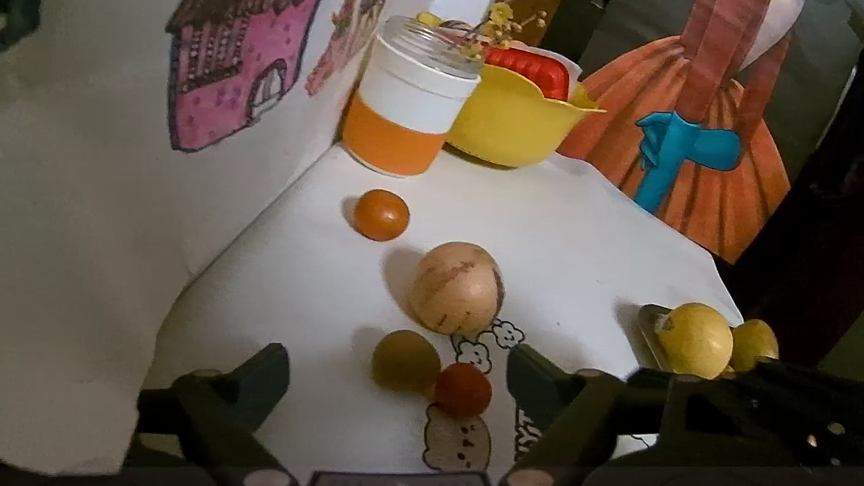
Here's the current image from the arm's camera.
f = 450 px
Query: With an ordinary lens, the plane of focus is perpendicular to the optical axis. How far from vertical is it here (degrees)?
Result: 32°
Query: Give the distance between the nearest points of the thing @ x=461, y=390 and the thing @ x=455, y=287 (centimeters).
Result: 2.7 centimetres
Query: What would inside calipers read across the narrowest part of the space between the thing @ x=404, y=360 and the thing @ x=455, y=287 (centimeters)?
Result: 2.6 centimetres
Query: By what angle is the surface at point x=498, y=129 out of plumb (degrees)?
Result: 20°
